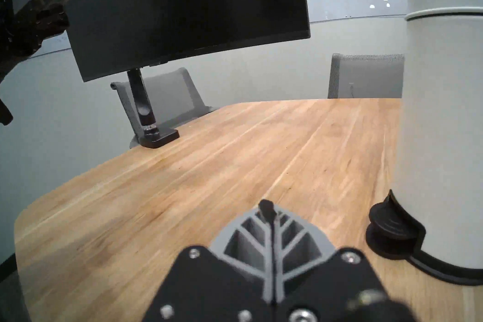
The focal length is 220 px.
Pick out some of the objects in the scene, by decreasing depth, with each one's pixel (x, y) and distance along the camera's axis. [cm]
- gray mesh chair: [175, 101], 119.1 cm
- gray mesh chair: [376, 76], 98.0 cm

